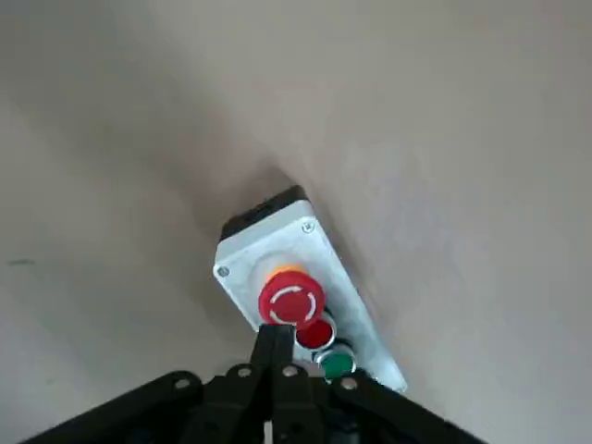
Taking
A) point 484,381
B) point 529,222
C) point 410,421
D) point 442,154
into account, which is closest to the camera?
point 410,421

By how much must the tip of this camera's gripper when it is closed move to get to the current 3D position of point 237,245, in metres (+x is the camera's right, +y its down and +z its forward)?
(-0.029, -0.039, 0.065)

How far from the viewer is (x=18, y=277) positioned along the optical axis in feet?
0.897

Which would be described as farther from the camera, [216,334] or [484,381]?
[484,381]

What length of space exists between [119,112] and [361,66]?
0.539ft

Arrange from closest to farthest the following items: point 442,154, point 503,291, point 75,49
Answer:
1. point 75,49
2. point 442,154
3. point 503,291

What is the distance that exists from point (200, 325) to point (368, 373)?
146 mm

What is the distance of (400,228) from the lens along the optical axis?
293 mm

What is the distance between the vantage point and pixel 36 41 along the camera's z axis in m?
0.216

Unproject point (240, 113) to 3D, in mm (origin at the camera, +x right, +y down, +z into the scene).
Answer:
(-39, -78, 245)

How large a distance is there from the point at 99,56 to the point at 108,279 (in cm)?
16.2

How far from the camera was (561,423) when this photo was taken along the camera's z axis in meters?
0.414

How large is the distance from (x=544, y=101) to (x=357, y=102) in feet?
0.467

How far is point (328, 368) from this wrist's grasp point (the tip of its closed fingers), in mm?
99

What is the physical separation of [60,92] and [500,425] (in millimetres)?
526

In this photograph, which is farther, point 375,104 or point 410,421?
point 375,104

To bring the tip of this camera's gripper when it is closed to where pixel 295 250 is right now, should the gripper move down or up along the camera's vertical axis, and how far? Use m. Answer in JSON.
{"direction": "up", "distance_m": 0.037}

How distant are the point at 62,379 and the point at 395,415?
0.336 meters

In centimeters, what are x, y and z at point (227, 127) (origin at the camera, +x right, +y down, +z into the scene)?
(-4.9, -6.9, 24.8)

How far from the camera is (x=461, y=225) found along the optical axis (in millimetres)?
298

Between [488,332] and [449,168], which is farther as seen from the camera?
[488,332]

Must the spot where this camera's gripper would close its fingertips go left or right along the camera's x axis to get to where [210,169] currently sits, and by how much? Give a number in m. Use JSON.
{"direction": "left", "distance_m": 0.054}

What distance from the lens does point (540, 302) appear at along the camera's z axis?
0.340m

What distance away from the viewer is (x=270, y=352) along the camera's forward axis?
0.126m

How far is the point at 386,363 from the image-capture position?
25.5cm

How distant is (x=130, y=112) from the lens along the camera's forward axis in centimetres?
23.7

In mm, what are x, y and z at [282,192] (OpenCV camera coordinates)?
(-11, -25, 268)
